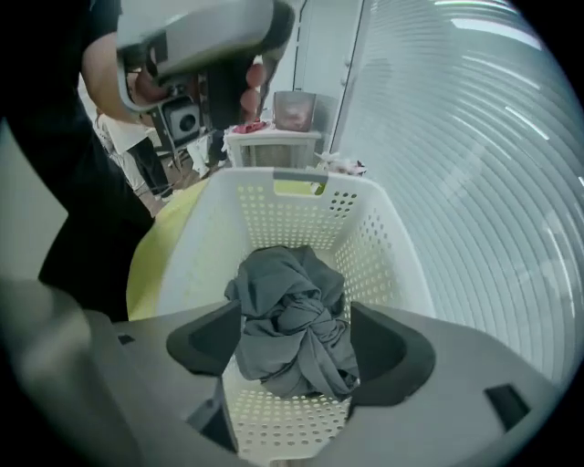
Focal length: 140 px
Compute the depth of point (298, 227) in camera coordinates. -> ~265 mm
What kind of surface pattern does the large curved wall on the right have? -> It has a series of parallel ridges running along it.
Looking from the camera, how much further away is point (260, 198) than point (212, 119)? -> ~115 mm
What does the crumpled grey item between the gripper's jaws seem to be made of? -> Fabric
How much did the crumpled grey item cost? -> The photo can't tell us that.
please estimate depth for the basket at (383, 247) -> ~176 mm
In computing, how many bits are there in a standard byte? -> Eight
